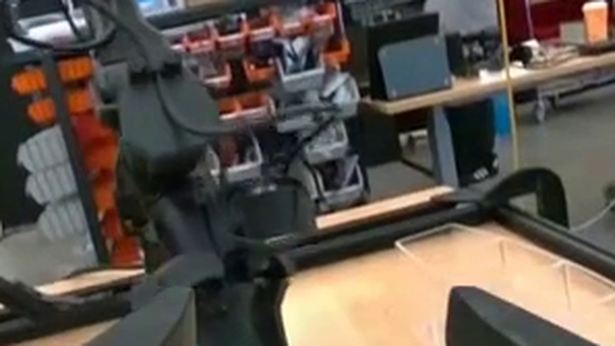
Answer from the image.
Of pixel 454,334 and pixel 166,125, the one nearer the lens is pixel 454,334.
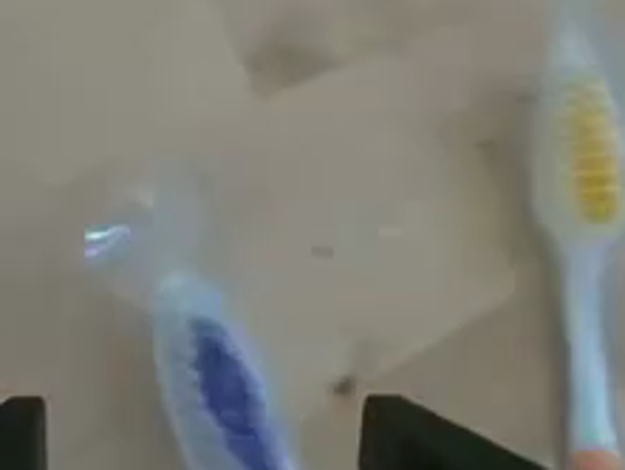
Of pixel 513,199 and pixel 89,417, the one nearer the lens is pixel 89,417.
